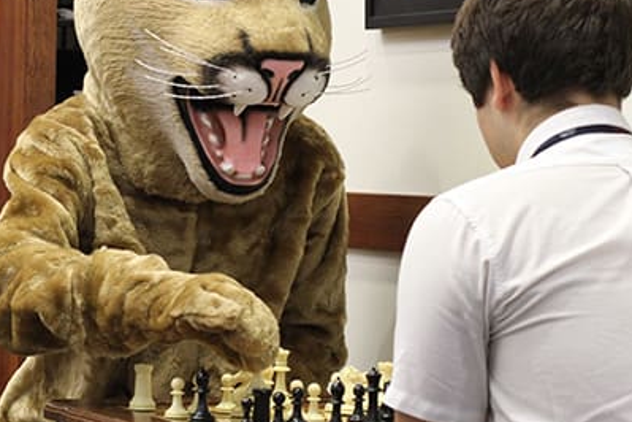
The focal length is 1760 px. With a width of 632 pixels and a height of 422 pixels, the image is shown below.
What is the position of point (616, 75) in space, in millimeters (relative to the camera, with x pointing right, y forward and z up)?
(337, 1979, 152)

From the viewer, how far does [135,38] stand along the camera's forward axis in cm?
288

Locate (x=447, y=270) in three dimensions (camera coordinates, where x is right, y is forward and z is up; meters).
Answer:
(0.14, 1.85, -0.06)

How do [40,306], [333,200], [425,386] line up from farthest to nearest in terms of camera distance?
[333,200], [40,306], [425,386]

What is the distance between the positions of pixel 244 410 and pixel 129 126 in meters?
0.71

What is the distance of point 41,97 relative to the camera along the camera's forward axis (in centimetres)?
432

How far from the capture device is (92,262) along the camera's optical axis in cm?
257

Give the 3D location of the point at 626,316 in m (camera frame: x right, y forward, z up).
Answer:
(0.32, 1.80, -0.11)

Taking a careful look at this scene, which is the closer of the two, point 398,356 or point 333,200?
point 398,356

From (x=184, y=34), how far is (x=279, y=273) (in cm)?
45

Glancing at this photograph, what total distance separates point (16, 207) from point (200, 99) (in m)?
0.34

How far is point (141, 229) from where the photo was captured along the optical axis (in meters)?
2.94

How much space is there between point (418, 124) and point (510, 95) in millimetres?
1338

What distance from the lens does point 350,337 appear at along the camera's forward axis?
3582mm

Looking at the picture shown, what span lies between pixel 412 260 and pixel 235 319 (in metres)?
0.53

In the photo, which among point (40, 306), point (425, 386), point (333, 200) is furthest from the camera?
point (333, 200)

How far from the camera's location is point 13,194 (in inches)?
110

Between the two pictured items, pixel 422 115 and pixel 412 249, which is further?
pixel 422 115

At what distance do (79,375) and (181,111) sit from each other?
46 cm

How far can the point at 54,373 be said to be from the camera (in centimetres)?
294

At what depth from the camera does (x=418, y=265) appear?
6.16 ft

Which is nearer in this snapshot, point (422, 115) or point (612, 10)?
point (612, 10)

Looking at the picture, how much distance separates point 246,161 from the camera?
2870 millimetres
